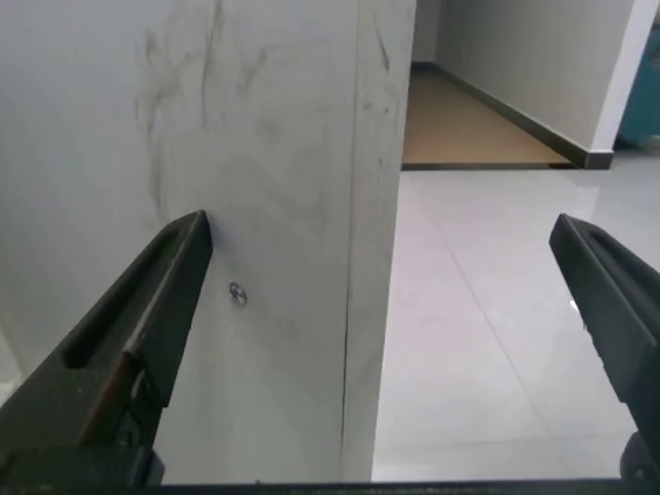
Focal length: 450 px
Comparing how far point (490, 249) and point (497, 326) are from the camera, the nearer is point (497, 326).
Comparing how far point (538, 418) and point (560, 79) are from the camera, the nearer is point (538, 418).
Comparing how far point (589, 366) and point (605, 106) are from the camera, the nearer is point (589, 366).
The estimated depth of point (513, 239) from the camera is 1.41 metres.
